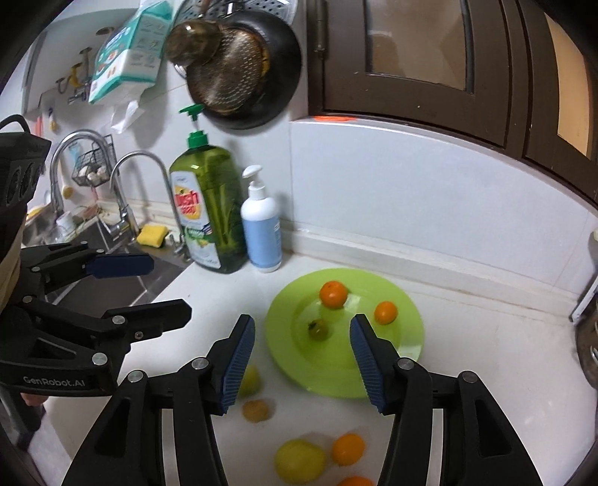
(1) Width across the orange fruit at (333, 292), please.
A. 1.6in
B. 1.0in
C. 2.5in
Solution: A.
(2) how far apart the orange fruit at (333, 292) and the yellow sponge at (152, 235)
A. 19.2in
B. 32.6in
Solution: A.
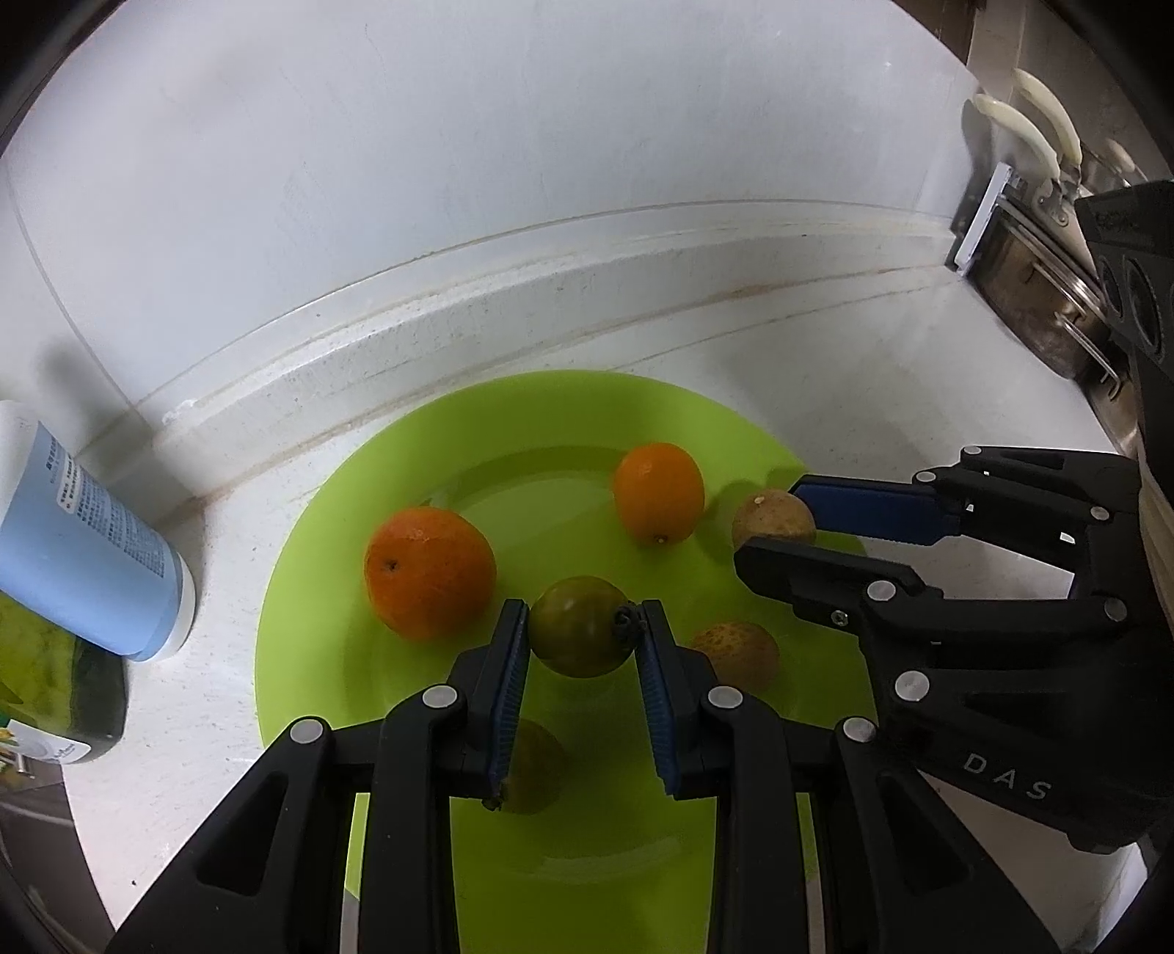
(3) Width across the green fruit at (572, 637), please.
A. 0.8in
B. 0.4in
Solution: A.
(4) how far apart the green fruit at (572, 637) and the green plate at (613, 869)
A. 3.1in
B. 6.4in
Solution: A.
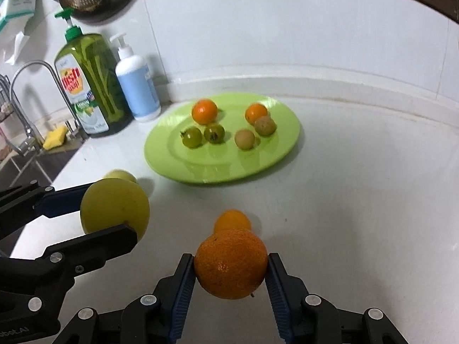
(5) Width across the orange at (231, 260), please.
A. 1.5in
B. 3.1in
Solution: A.
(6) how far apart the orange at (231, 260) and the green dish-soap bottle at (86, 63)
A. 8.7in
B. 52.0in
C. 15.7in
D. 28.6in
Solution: C.
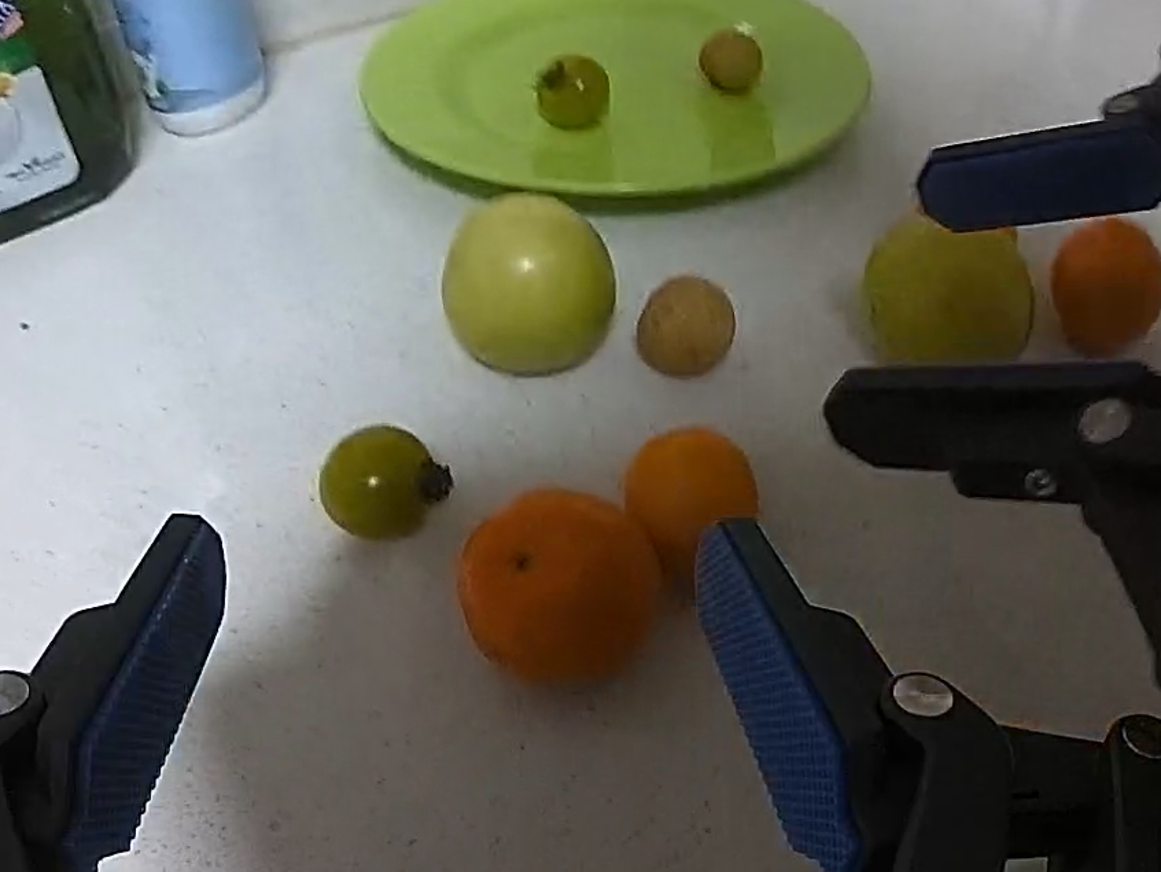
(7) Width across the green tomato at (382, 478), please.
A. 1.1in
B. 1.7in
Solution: A.
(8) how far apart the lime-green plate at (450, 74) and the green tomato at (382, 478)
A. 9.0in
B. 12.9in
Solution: A.
